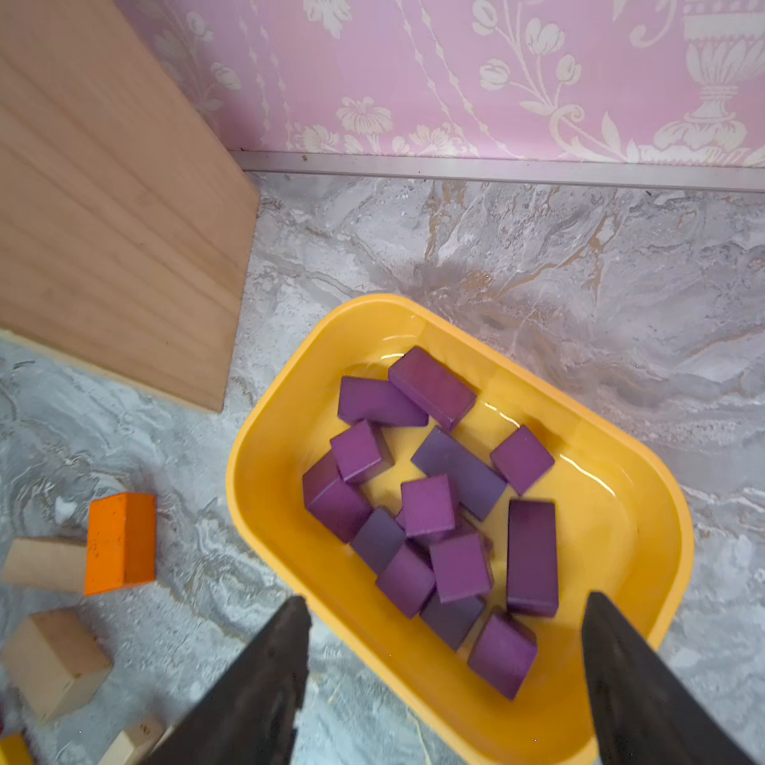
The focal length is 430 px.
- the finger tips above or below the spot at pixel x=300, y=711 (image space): above
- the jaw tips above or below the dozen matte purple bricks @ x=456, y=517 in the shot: below
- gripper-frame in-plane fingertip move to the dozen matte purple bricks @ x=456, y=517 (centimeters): right: 0.9, down: 9.8
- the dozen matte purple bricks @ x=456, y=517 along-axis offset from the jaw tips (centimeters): 13.1
